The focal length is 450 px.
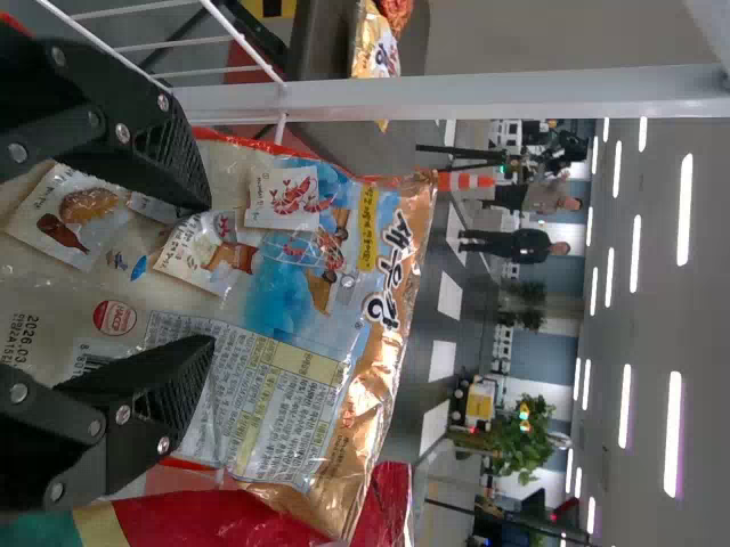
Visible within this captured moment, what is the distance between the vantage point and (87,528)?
169 millimetres

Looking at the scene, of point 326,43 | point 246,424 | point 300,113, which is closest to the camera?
point 246,424

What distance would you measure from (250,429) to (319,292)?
56 millimetres

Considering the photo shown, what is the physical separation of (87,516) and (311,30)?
31.69 inches

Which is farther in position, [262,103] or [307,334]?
[262,103]

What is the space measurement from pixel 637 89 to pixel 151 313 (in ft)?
0.685

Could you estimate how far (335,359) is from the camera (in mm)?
166

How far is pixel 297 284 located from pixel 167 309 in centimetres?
5.0

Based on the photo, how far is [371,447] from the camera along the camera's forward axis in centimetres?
17.5

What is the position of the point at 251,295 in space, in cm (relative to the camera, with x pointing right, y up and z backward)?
(-4.4, -0.9, -16.7)

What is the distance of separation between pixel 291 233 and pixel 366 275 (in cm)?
3.2

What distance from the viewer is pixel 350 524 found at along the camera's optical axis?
17.4 cm

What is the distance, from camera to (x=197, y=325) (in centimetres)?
16.6

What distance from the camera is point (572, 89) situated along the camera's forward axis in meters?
0.187

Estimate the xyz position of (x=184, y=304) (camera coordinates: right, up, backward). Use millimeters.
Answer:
(-69, -13, -167)

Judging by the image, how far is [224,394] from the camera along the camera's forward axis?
0.534 ft

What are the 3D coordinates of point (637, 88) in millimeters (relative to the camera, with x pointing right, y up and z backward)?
(107, 73, -178)

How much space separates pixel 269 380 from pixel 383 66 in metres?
0.890

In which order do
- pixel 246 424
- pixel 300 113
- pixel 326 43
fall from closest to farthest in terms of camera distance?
pixel 246 424 → pixel 300 113 → pixel 326 43

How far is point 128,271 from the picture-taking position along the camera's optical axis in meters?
0.168

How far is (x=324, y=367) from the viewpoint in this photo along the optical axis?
165 mm

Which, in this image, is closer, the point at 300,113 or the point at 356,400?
the point at 356,400
